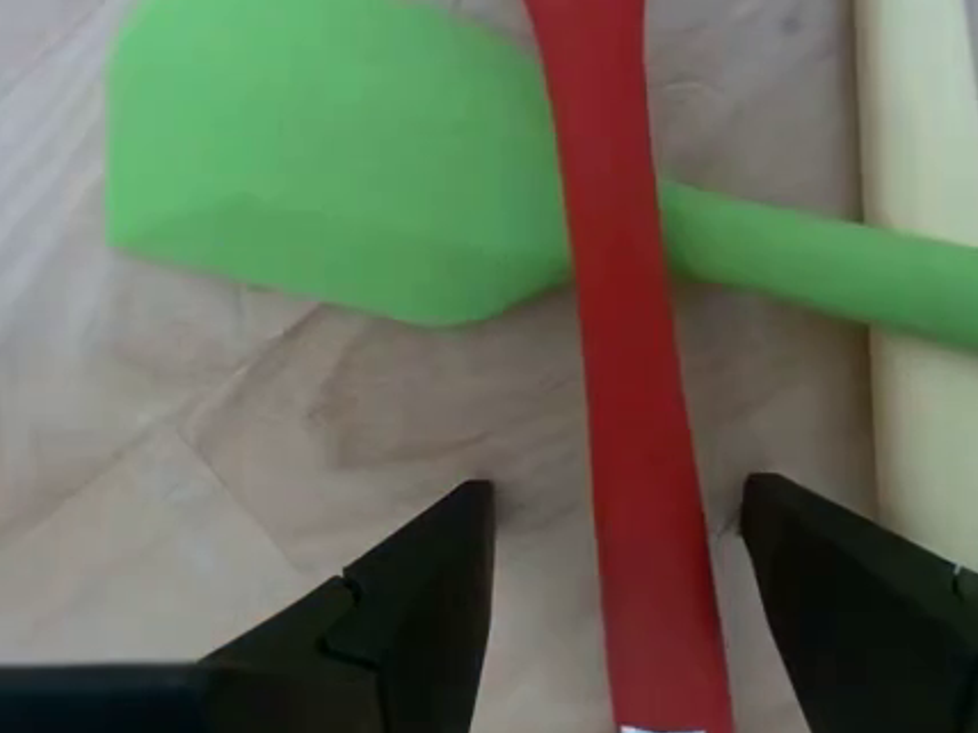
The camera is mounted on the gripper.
Operator: If the items were numbered upward starting from the bottom of the picture, which of the green spatula at (339, 160) or the red utensil handle at (629, 389) gets the smaller number?
Robot: the red utensil handle
Operator: Looking at a see-through print of this image from behind, is the pale handle at (958, 453) to the right or left of the green spatula at (339, 160)?
Robot: left
Operator: In a y-up frame laid over the photo, is the y component of the offset vector from the pale handle at (958, 453) toward the green spatula at (339, 160) positive or negative?
Robot: positive
Operator: If you subtract the horizontal image position of the pale handle at (958, 453) from that of the red utensil handle at (629, 389), measured from the left edge, is the result positive?
Robot: no
Operator: If the arm swaps the places of the green spatula at (339, 160) and the red utensil handle at (629, 389), which way does the green spatula at (339, 160) travel in the image, left or right?
Robot: right
